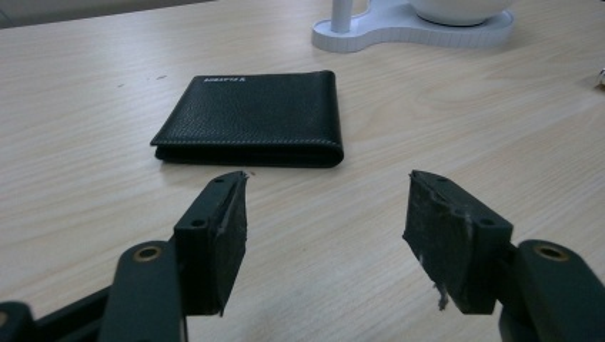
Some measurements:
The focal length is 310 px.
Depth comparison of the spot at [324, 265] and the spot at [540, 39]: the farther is the spot at [540, 39].
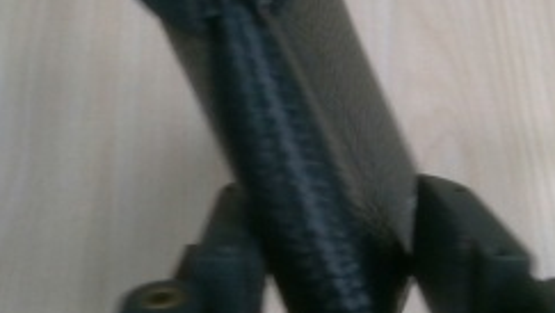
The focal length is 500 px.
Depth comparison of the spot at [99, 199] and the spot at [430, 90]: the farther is the spot at [430, 90].
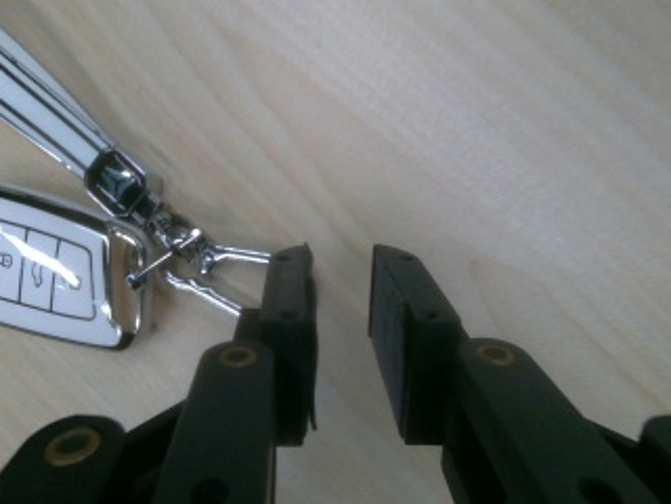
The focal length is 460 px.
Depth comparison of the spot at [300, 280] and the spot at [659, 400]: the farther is the spot at [659, 400].
